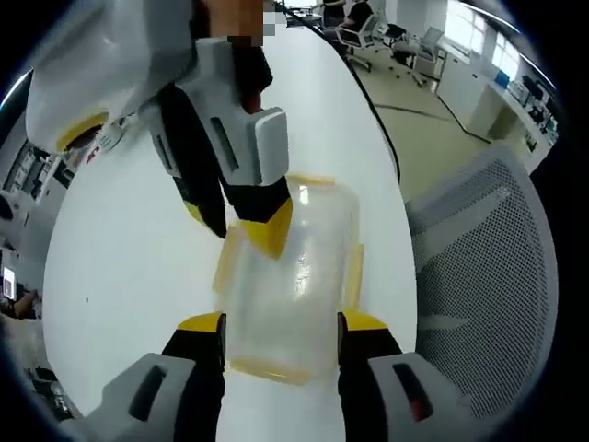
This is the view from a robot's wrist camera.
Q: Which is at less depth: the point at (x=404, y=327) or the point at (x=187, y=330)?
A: The point at (x=187, y=330) is closer.
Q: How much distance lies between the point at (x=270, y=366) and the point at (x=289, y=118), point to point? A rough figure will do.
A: Best guess: 0.40 m.
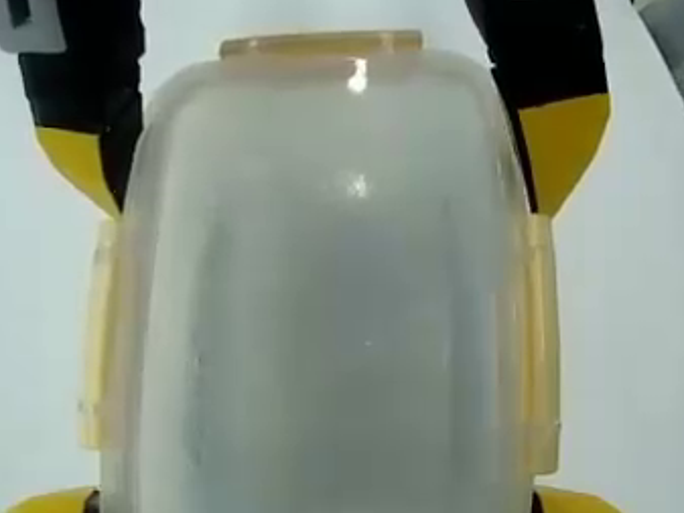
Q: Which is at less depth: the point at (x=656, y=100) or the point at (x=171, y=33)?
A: The point at (x=656, y=100) is closer.
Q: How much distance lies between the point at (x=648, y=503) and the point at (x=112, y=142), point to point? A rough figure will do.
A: Best guess: 0.24 m.
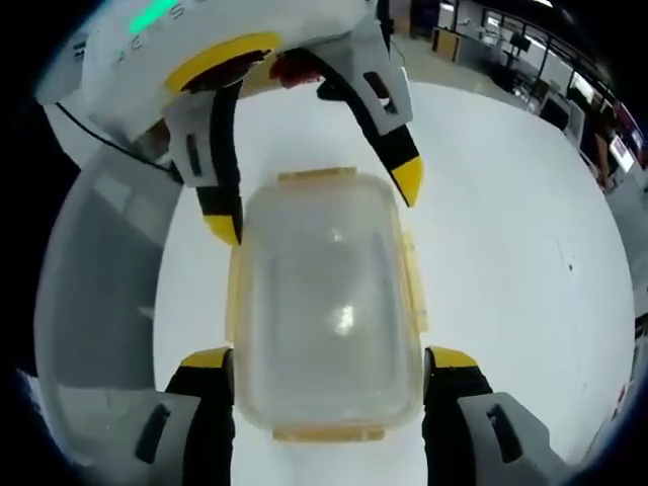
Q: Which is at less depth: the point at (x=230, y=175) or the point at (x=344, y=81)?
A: The point at (x=344, y=81) is closer.
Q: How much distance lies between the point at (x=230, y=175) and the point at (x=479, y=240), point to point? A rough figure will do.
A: Best guess: 0.25 m.
